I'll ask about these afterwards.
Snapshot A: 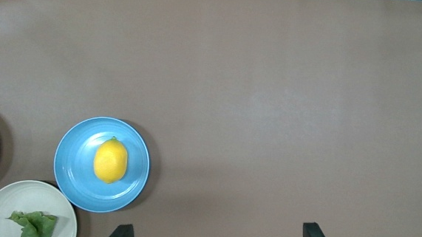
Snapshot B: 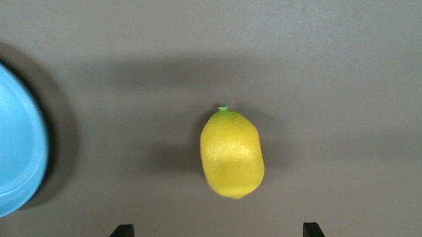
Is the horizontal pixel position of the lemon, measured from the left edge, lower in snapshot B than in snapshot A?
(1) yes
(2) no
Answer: 2
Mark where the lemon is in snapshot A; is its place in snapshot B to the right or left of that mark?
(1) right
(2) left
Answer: 1
